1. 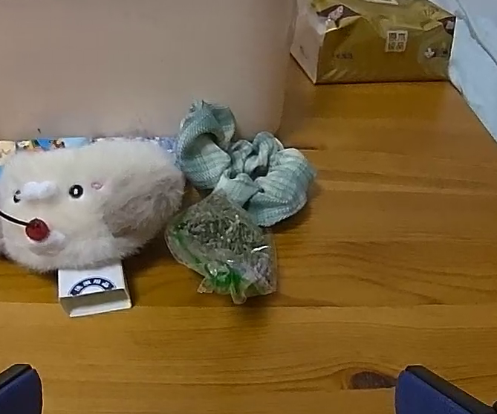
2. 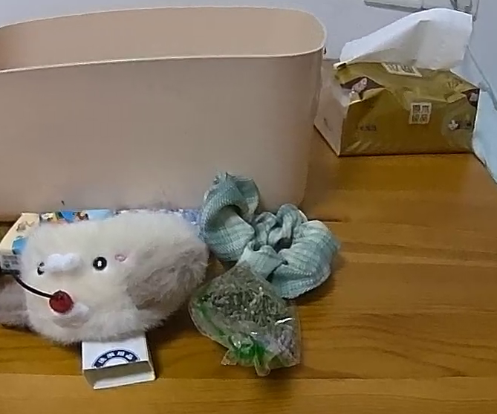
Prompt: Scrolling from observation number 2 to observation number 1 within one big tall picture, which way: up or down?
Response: down

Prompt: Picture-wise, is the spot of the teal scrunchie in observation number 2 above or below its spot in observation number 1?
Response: below

